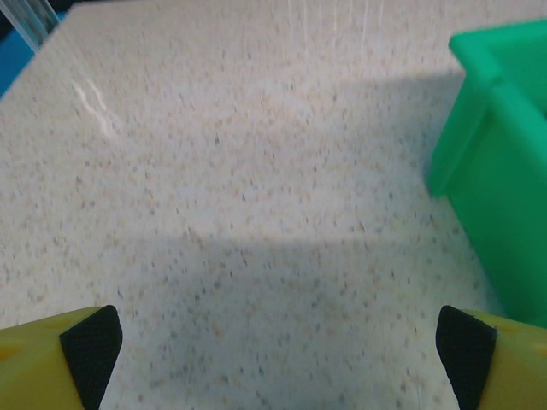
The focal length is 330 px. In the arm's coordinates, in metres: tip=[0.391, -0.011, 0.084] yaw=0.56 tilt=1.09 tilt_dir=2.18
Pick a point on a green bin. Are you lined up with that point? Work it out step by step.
Green bin: at (489, 164)
Going straight down, the gripper lands at: (293, 370)
Gap right in the image: about 0.090 m
Gap up in the image: about 0.072 m
Image right, in the arm's axes = (cos(yaw), sin(yaw)) = (cos(0.56), sin(0.56)) = (0.847, 0.531)
Image up, in the arm's axes = (-sin(yaw), cos(yaw)) = (-0.531, 0.847)
Move = gap right * image right + gap up * image up = 0.090 * (0.847, 0.531) + 0.072 * (-0.531, 0.847) = (0.038, 0.109) m
New position = tip + move = (0.391, -0.011) + (0.038, 0.109) = (0.429, 0.098) m
Length of the move = sqrt(0.038^2 + 0.109^2) = 0.115 m
Lined up (within 0.02 m)? 0.115 >= 0.02, so no
